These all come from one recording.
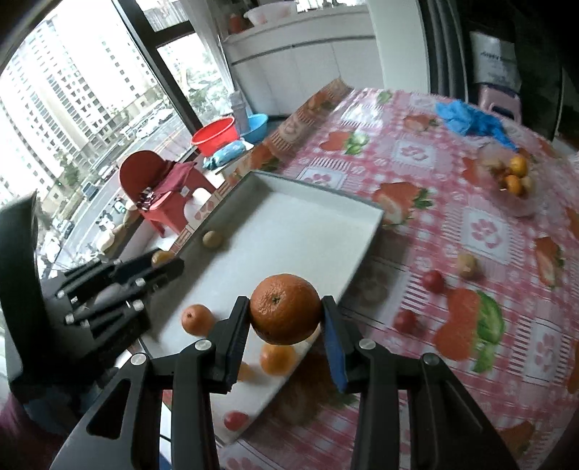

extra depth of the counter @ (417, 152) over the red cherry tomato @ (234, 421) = 138 millimetres
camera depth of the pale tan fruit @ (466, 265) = 168 millimetres
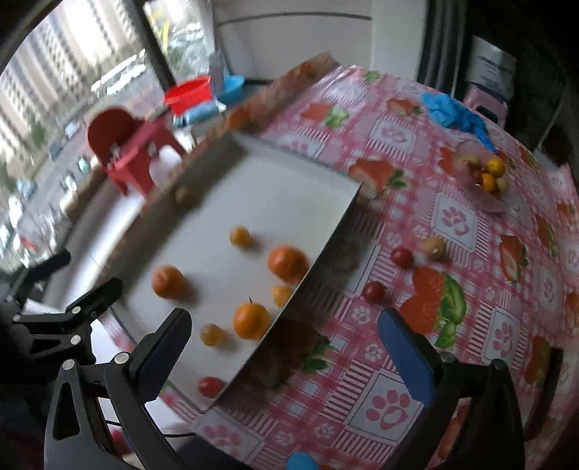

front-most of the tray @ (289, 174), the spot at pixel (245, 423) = the spot at pixel (245, 423)
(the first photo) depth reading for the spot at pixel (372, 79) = 1000 millimetres
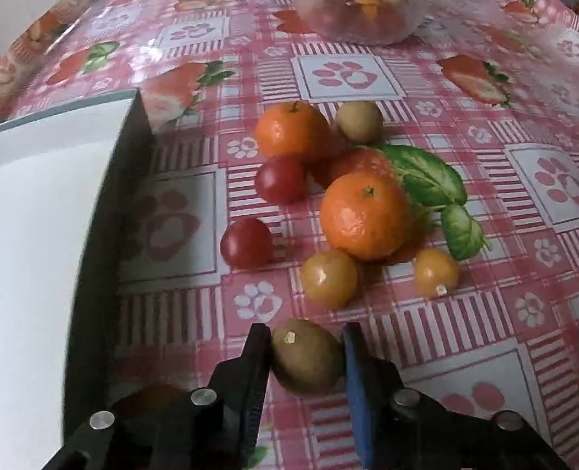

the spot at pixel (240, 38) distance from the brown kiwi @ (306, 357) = 292 millimetres
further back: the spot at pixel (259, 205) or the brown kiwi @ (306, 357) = the spot at pixel (259, 205)
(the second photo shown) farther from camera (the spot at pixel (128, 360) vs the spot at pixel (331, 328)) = the spot at pixel (331, 328)
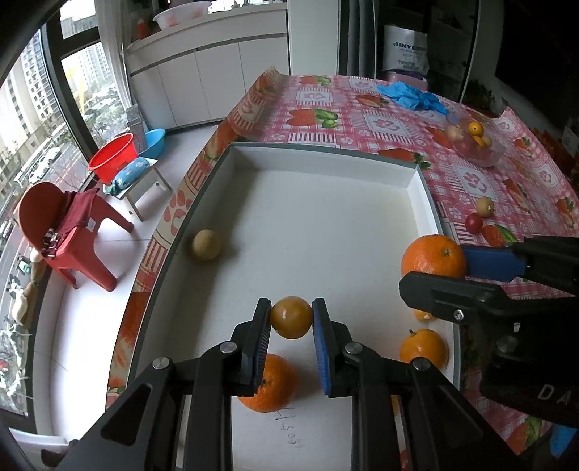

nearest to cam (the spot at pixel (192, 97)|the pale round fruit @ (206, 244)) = the pale round fruit @ (206, 244)
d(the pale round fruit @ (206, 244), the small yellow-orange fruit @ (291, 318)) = 96 millimetres
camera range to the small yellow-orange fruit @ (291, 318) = 110 millimetres
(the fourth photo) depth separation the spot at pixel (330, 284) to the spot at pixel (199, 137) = 1204 millimetres
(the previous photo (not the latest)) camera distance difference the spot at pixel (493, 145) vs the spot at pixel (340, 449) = 90 millimetres
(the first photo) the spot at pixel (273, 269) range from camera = 262 millimetres
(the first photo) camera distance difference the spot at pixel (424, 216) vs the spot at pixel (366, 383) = 179 millimetres
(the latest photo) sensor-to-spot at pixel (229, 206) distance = 216 millimetres
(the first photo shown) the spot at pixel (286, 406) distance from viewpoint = 176 millimetres
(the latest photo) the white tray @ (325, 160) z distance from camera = 225 millimetres
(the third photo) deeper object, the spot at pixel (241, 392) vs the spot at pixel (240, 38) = the spot at pixel (240, 38)
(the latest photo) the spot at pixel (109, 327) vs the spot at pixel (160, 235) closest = the spot at pixel (160, 235)
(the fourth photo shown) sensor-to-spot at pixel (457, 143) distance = 261 millimetres
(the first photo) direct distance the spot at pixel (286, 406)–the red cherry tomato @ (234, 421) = 53 millimetres
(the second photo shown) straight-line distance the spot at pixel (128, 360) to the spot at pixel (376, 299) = 205 millimetres
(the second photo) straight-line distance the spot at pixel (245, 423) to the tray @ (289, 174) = 305 millimetres
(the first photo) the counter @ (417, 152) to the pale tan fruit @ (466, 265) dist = 224 millimetres
